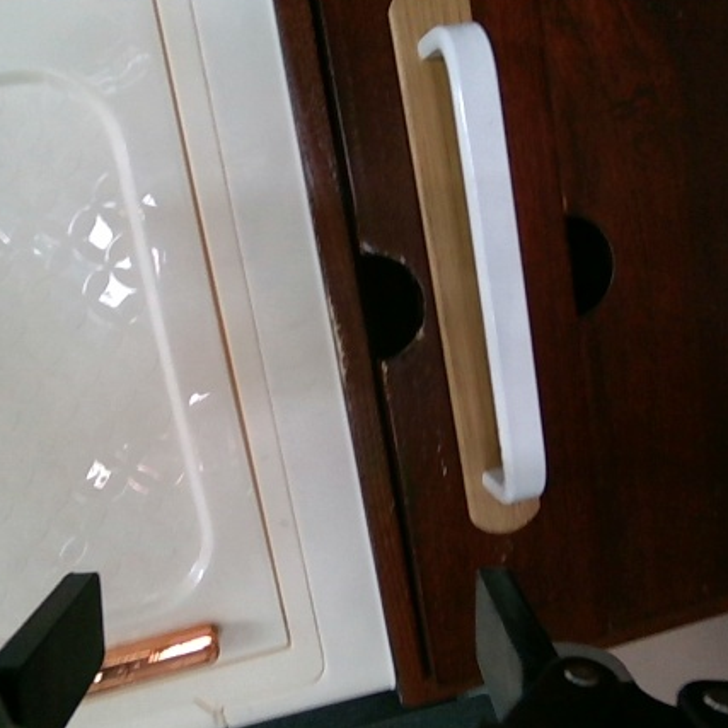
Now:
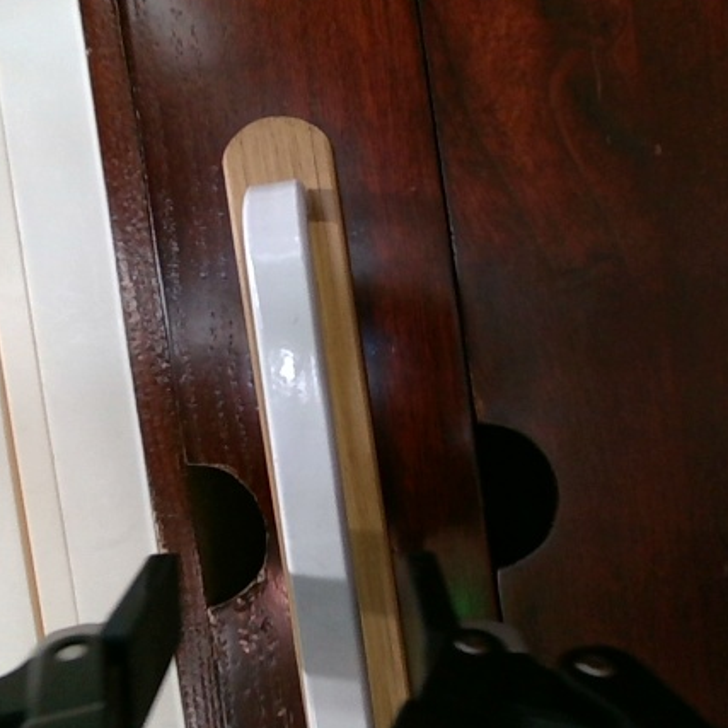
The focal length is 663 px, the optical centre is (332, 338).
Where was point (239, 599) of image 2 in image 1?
[405, 352]
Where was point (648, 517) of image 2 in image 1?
[669, 275]
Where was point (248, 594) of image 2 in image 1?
[411, 348]
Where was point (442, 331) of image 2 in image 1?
[542, 146]
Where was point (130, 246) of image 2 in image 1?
[304, 83]
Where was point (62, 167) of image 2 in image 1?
[241, 13]
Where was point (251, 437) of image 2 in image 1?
[410, 230]
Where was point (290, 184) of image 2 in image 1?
[475, 23]
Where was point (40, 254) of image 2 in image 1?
[225, 89]
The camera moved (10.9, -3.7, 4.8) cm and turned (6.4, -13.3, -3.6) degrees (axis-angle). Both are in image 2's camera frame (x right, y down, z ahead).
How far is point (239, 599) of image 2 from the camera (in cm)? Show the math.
Same point in image 1: (405, 352)
Lens distortion: small
Corrected for the turn = (405, 352) rotated by (-6.4, 13.3, 3.6) degrees = (566, 440)
Parallax in x = 566 - 239 = 327 px
Pixels from centre = 566 - 332 = 234 px
Depth = (focal length × move right - pixels from centre × move ahead) / parallax = (663 × 10.9 - 234 × 4.8) / 327 = (7226.7 - 1123.2) / 327 = 6103.5 / 327 = 18.7 cm
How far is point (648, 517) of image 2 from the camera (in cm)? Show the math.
Same point in image 1: (669, 275)
Lens distortion: small
Corrected for the turn = (669, 275) rotated by (-6.4, 13.3, 3.6) degrees = (893, 375)
Parallax in x = 893 - 648 = 245 px
Pixels from centre = 893 - 332 = 561 px
Depth = (focal length × move right - pixels from centre × move ahead) / parallax = (663 × 10.9 - 561 × 4.8) / 245 = (7226.7 - 2692.8) / 245 = 4533.9 / 245 = 18.5 cm
